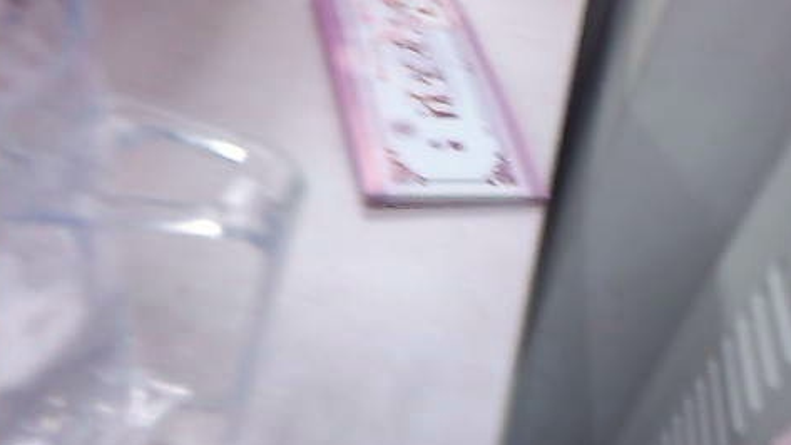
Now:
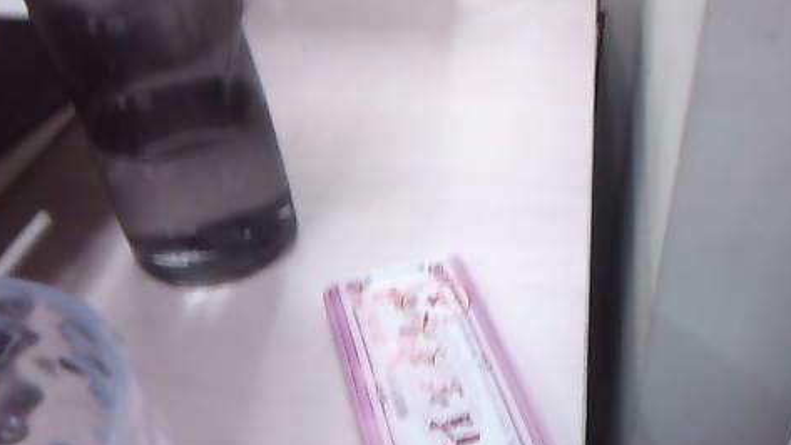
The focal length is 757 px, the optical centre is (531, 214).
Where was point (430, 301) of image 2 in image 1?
[420, 10]
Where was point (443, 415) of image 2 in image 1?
[424, 91]
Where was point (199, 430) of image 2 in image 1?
[163, 44]
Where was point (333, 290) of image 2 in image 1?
out of view
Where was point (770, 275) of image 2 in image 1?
[746, 80]
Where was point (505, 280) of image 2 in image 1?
[494, 23]
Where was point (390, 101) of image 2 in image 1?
out of view
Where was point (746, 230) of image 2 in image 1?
[740, 22]
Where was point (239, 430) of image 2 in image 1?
[206, 55]
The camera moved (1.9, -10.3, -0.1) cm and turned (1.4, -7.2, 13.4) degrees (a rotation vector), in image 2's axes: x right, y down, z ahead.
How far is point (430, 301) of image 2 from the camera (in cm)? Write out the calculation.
In image 1: (420, 10)
Lens distortion: small
Corrected for the turn = (420, 10) rotated by (-1.4, 7.2, -13.4) degrees = (474, 52)
Disparity in y = 52 - 301 = -249 px
Pixels from centre = 52 - 214 = -162 px
Depth = (focal length · move down - pixels from centre · move ahead) / disparity = (757 · (-10.3) - (-162) · (-0.1)) / (-249) = (-7797.1 - 16.2) / (-249) = -7813.3 / (-249) = 31.4 cm
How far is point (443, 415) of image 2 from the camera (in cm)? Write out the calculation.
In image 1: (424, 91)
Lens distortion: small
Corrected for the turn = (424, 91) rotated by (-1.4, 7.2, -13.4) degrees = (496, 128)
Disparity in y = 128 - 415 = -287 px
Pixels from centre = 128 - 214 = -86 px
Depth = (focal length · move down - pixels from centre · move ahead) / disparity = (757 · (-10.3) - (-86) · (-0.1)) / (-287) = (-7797.1 - 8.6) / (-287) = -7805.7 / (-287) = 27.2 cm
